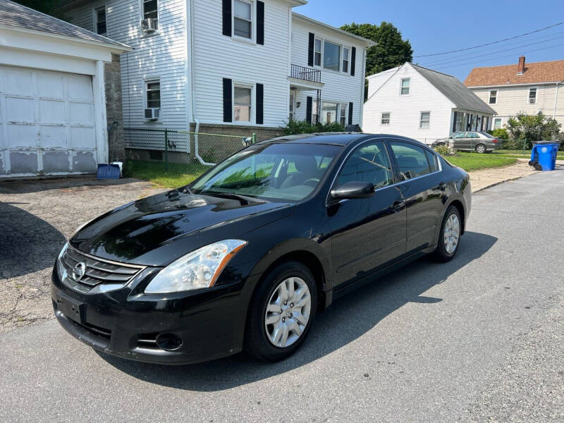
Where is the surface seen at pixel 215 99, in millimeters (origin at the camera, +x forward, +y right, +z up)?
(16484, -2515, 4218)

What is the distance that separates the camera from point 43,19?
11.2 m

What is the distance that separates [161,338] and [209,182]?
6.64ft

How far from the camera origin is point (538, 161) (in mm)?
19328

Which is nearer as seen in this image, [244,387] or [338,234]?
[244,387]

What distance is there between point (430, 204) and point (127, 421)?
3722 mm

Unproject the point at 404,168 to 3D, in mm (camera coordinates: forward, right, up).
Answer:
(4695, 1315, 459)

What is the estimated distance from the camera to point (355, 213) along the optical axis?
3.80 m

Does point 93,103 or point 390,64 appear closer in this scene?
point 93,103

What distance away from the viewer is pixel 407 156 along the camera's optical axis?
487 cm

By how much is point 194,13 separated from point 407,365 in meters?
15.0

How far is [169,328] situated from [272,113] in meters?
17.2

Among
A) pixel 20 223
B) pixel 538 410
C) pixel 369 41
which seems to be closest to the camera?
pixel 538 410

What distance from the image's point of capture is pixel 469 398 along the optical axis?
2676 millimetres

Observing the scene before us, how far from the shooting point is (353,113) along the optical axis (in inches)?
988

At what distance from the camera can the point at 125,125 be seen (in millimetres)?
18422

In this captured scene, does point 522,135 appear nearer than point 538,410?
No

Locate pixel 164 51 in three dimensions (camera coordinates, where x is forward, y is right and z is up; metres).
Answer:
(16.03, -4.31, 5.89)

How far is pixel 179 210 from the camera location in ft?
11.4

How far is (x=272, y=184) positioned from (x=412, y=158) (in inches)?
74.3

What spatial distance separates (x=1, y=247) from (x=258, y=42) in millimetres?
14546

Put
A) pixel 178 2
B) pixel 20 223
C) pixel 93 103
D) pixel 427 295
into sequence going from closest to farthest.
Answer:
pixel 427 295 → pixel 20 223 → pixel 93 103 → pixel 178 2

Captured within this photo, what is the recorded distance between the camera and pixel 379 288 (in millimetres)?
4566
